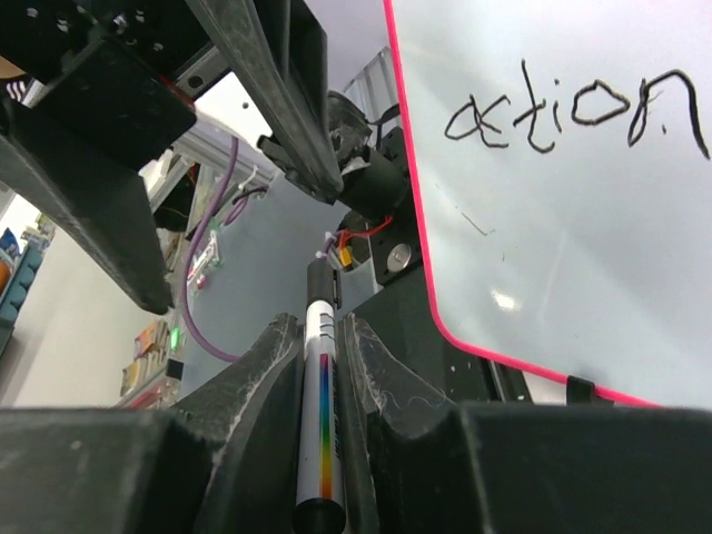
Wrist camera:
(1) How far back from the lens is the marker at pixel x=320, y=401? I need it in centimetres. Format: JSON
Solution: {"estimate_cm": 10.5}
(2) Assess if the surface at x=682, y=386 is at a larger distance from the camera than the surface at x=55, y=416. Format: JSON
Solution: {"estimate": true}
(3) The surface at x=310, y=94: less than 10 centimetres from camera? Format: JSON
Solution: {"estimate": false}
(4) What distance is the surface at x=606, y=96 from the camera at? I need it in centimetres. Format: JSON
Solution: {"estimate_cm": 20.3}
